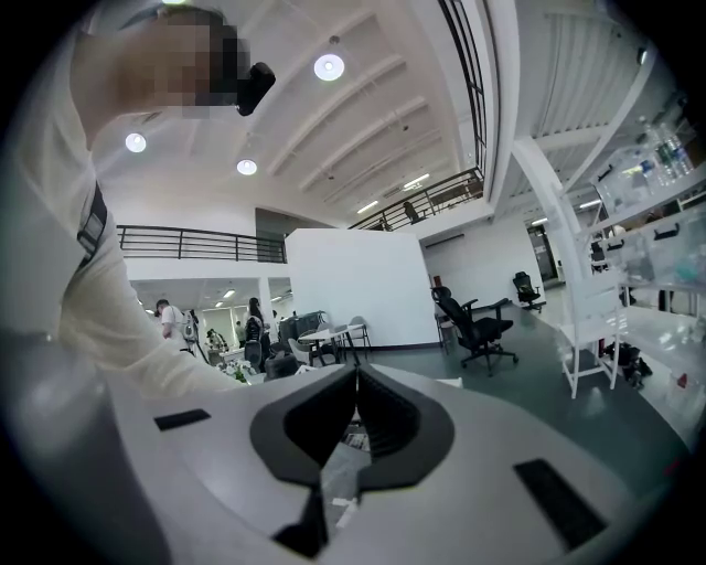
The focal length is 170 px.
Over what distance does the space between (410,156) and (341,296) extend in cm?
648.7

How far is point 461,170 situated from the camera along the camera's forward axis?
526.1 cm

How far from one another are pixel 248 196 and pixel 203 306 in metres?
5.531

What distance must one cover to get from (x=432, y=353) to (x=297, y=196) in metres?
7.290

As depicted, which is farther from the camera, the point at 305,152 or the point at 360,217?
the point at 360,217

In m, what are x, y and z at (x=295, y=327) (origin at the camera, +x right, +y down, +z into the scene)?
(-1.553, 1.161, 4.023)

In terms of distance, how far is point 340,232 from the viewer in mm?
4066

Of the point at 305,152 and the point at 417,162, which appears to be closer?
the point at 305,152

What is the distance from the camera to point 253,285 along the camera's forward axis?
519.1 cm

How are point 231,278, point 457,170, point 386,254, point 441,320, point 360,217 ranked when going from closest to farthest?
point 441,320 → point 386,254 → point 231,278 → point 457,170 → point 360,217

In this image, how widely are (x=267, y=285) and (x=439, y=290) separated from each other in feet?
15.910

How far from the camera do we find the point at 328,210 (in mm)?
7625

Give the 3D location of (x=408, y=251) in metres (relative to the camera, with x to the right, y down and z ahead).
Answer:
(1.028, -0.599, 3.151)

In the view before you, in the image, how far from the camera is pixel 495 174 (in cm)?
219.5

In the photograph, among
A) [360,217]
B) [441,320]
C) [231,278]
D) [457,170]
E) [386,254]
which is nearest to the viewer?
[441,320]

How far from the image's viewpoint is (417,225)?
178.33 inches

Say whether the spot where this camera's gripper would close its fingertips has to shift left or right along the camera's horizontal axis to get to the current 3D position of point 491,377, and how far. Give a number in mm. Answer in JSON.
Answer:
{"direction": "right", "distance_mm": 1479}

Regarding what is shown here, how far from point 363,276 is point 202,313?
8158 mm

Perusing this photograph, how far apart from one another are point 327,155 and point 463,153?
4.999 metres

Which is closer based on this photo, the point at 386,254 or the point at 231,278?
the point at 386,254

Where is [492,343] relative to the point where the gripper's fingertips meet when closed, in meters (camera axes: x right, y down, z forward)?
(1.823, 0.775, 1.673)

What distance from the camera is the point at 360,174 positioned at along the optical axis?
6.400 metres

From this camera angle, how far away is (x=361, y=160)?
5811 millimetres

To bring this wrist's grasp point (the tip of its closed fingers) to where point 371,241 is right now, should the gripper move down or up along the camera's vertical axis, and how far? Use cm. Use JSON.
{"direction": "up", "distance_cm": 94.8}

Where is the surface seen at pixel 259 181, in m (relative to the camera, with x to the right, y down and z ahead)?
(-3.675, -3.823, 5.281)

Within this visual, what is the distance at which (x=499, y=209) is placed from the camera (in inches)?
125.41

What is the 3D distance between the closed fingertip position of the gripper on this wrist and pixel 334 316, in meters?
4.259
